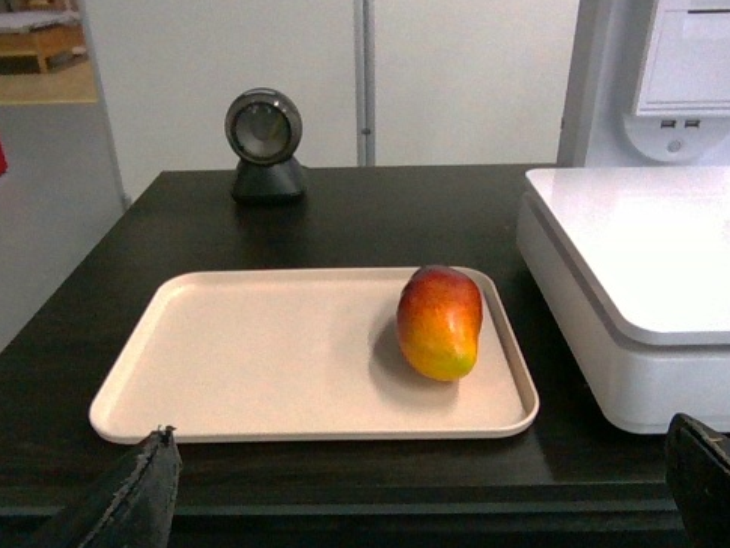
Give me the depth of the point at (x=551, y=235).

49.0 cm

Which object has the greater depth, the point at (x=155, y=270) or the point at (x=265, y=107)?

the point at (x=265, y=107)

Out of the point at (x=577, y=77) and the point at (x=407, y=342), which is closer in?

the point at (x=407, y=342)

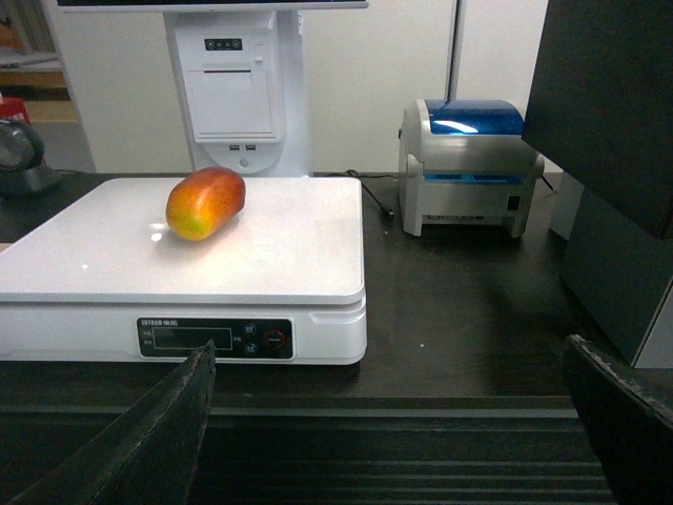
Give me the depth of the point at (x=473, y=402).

36.9 cm

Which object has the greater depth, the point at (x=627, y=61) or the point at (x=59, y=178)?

the point at (x=59, y=178)

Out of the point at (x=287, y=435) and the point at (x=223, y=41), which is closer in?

the point at (x=287, y=435)

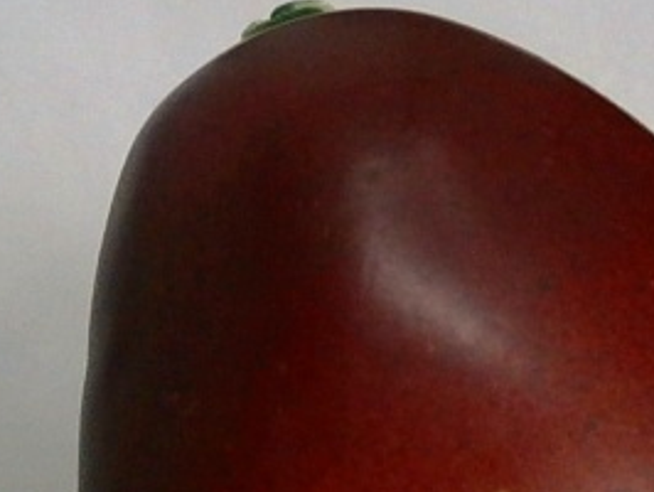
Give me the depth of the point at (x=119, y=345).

7.5 cm

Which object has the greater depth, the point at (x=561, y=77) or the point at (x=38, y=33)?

the point at (x=38, y=33)

